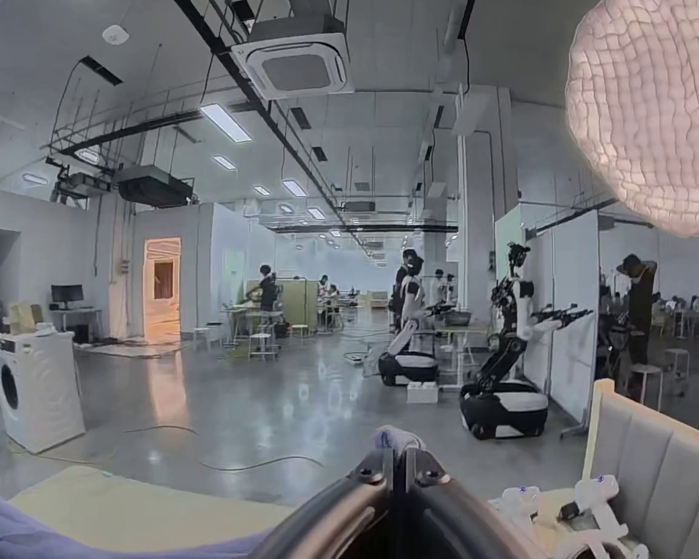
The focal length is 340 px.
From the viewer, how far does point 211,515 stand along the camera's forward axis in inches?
33.70

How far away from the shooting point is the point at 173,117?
14.945 feet

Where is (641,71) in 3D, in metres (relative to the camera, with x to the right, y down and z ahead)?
(0.839, -0.664, 0.651)

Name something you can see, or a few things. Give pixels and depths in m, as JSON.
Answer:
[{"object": "headset", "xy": [598, 495], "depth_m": 0.608}]

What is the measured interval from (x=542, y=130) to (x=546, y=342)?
16.983 ft

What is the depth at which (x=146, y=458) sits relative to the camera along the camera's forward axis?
197.9 cm

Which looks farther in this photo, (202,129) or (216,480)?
(202,129)

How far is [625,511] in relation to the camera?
575 mm

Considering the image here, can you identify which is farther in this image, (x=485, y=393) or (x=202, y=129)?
(x=202, y=129)

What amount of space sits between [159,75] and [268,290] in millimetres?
4749

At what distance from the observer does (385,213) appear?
7611 mm

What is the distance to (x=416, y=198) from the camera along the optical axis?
766.0 cm

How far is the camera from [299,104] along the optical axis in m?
6.83

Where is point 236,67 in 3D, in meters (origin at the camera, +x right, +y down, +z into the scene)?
(-1.357, -2.409, 3.375)

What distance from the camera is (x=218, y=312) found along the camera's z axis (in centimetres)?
680.7

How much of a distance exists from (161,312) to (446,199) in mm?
6677

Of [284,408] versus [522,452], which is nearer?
[522,452]

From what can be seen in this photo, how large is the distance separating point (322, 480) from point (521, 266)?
212.6cm
